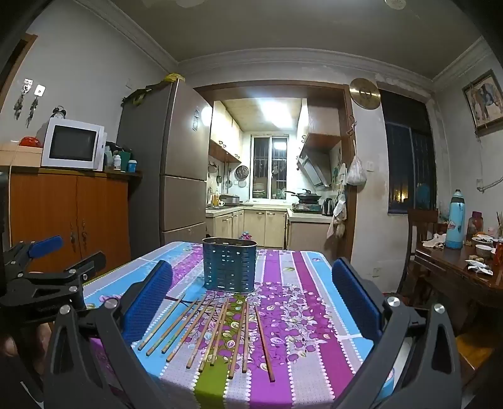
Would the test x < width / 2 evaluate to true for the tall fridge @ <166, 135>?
yes
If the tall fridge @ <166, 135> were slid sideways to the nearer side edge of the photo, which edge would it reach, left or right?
left
